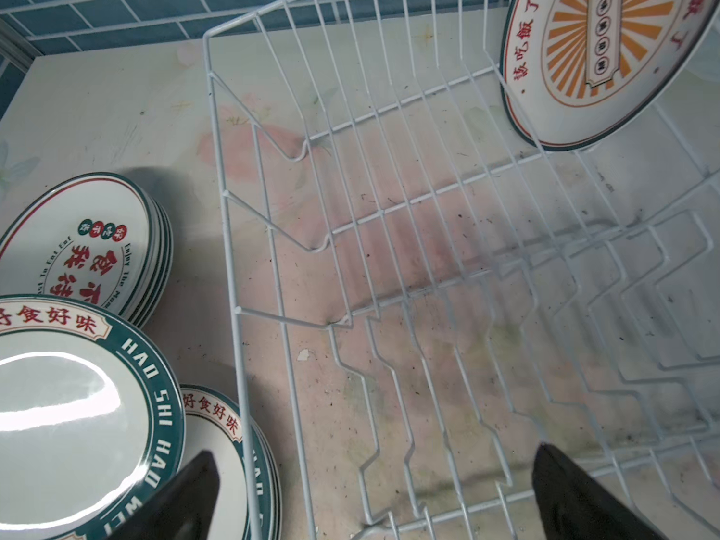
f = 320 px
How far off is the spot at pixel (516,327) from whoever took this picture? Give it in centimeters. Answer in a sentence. I'd say 26.6 cm.
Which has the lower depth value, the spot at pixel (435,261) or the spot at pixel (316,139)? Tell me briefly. Closer: the spot at pixel (435,261)
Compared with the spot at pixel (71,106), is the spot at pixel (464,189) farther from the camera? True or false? false
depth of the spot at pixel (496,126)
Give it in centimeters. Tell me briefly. Close to 32.9 cm.
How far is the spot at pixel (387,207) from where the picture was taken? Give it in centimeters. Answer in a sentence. It's 33.0 cm away.
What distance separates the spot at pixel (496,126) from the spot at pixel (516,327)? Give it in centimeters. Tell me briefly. Looks like 19.2 cm.
